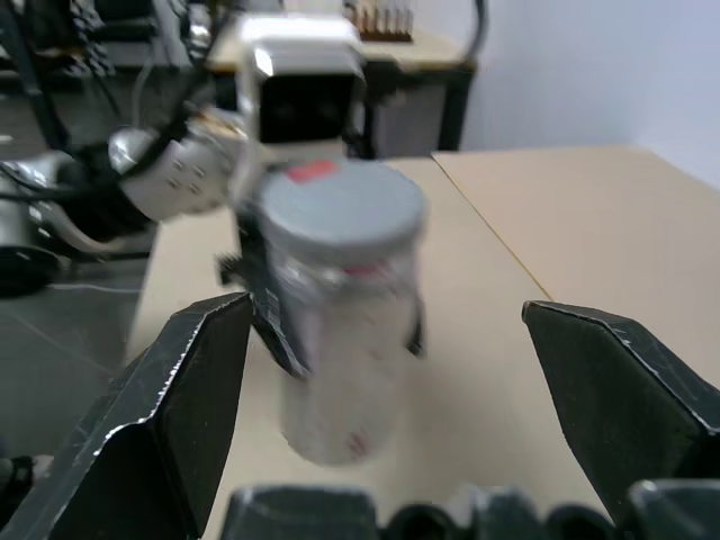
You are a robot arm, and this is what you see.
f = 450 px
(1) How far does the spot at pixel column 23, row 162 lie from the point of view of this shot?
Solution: 268 millimetres
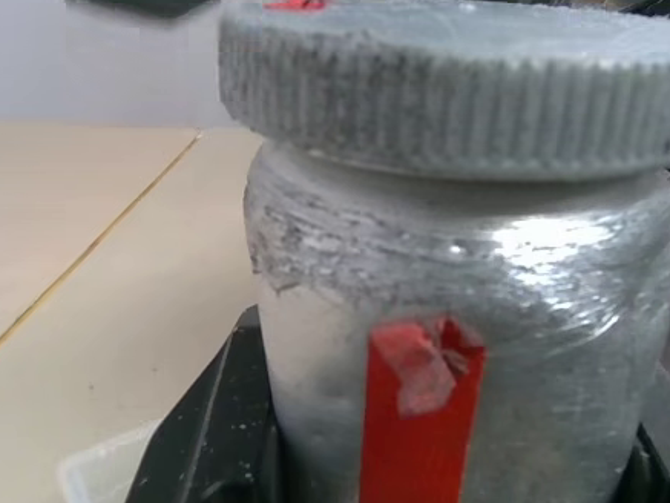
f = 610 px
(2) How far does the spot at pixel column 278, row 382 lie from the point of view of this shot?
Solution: 63 millimetres
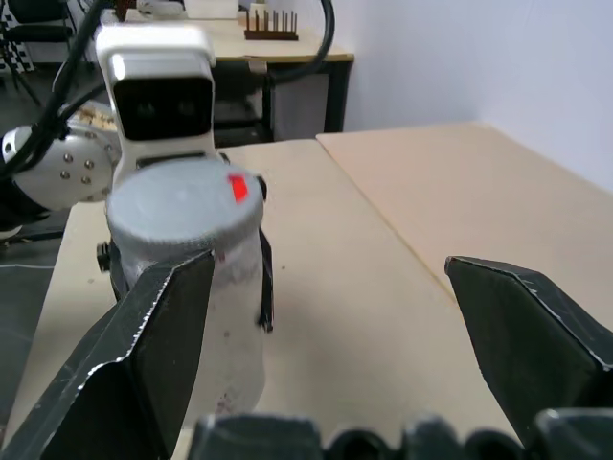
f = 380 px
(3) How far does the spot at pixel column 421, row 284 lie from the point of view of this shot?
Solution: 412 millimetres
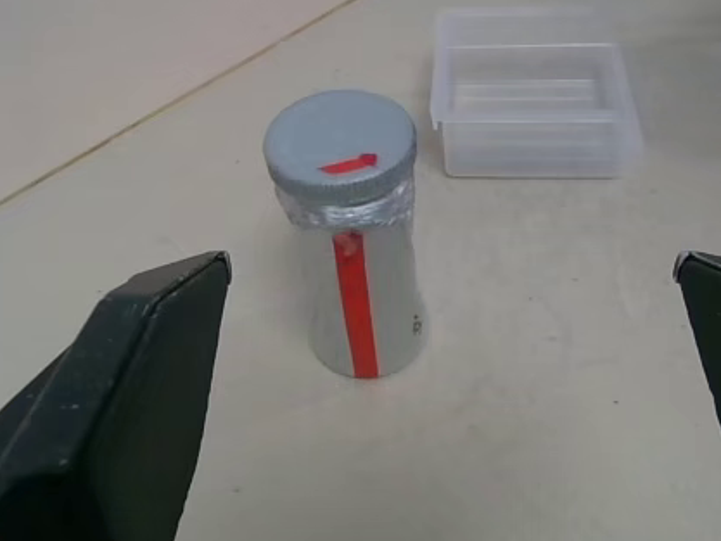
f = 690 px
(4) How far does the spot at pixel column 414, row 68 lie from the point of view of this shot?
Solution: 386 millimetres
